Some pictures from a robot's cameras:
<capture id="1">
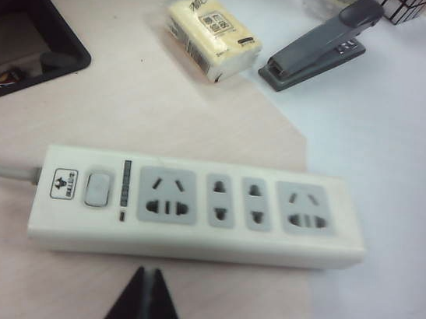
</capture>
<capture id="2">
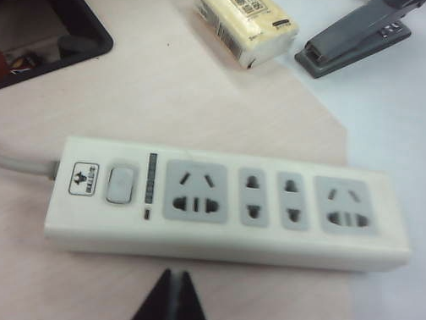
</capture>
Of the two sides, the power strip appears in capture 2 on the left.
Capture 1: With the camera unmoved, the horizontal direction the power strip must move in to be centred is right.
